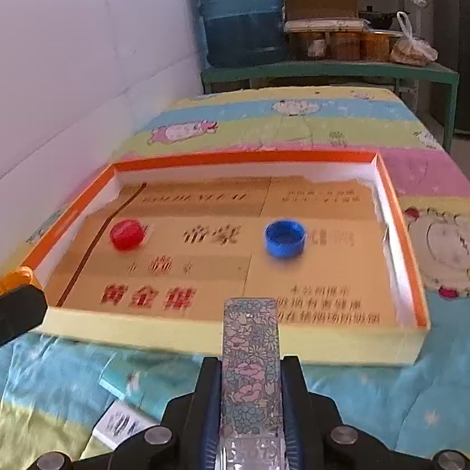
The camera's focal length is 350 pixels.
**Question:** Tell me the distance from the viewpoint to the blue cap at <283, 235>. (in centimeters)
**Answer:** Around 27.7 centimeters.

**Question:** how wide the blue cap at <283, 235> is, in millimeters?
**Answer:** Probably around 31 millimeters.

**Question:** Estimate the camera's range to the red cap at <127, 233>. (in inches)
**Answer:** Maybe 11.3 inches.

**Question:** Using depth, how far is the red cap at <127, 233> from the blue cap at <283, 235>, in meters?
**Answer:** That's roughly 0.133 meters.

